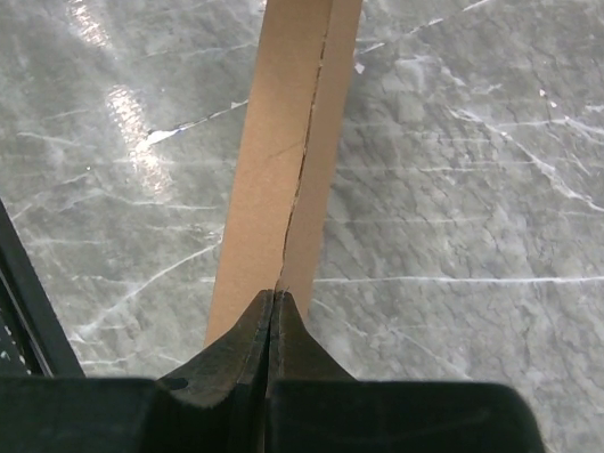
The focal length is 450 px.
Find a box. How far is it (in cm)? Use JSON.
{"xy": [282, 146], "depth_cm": 15.6}
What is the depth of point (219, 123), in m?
0.29
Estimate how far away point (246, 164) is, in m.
0.16
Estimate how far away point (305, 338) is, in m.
0.10
